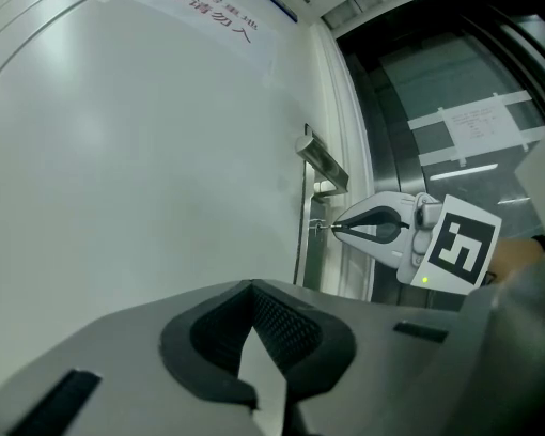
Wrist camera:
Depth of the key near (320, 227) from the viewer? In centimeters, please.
27.4

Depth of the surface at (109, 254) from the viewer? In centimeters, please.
8.7

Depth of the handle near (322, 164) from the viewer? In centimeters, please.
18.5

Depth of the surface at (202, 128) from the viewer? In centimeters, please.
14.3

